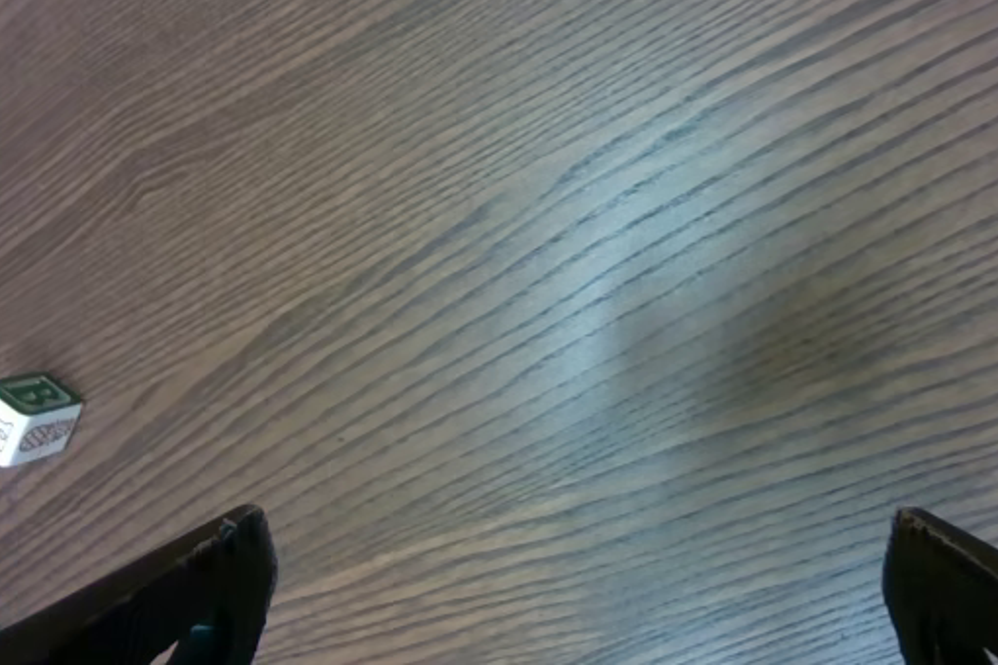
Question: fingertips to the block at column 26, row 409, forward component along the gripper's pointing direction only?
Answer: Around 17.4 cm forward.

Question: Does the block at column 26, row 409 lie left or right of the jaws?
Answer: Confirmed: left.

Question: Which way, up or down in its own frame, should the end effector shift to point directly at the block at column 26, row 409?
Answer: Go down.

